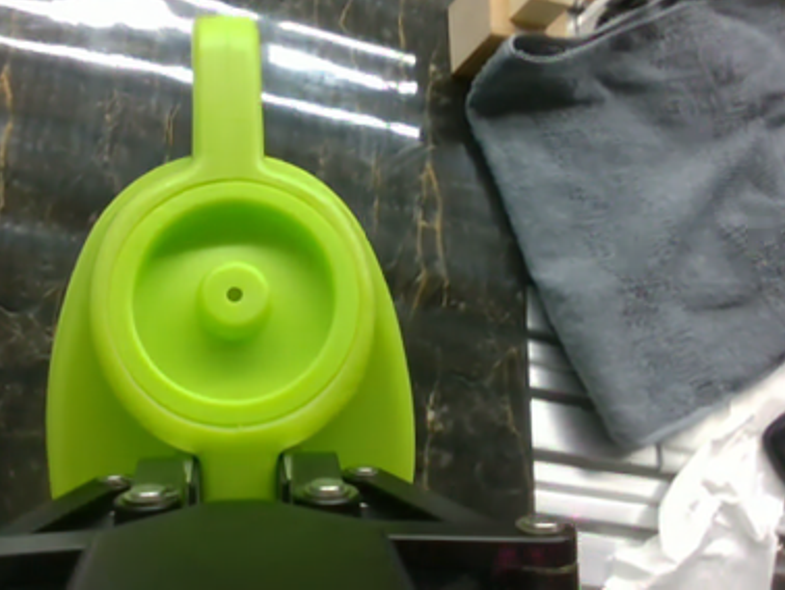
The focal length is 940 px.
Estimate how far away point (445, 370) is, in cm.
61.3
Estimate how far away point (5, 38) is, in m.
0.608
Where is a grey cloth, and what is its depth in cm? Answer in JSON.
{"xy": [661, 136], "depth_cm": 71.9}
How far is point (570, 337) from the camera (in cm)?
62.7
